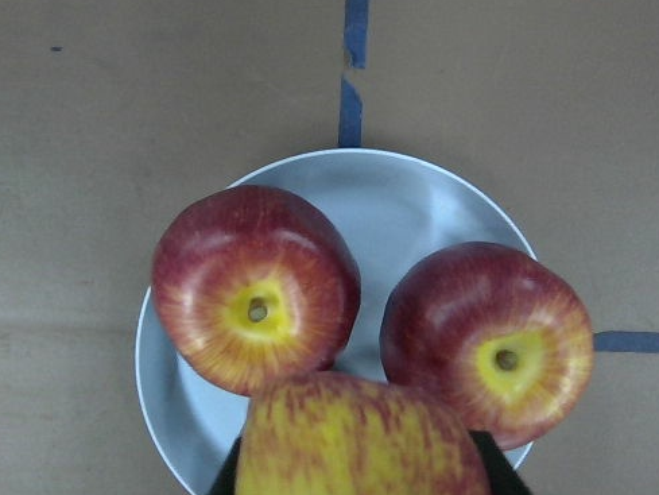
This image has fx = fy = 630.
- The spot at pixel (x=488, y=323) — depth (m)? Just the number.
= 0.218
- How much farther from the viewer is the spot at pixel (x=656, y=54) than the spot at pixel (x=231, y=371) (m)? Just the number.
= 0.064
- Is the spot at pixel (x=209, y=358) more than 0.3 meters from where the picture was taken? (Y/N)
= N
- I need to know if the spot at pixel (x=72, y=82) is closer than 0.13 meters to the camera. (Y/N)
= N
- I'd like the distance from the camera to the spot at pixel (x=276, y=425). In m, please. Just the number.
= 0.129
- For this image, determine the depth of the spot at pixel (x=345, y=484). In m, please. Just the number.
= 0.114
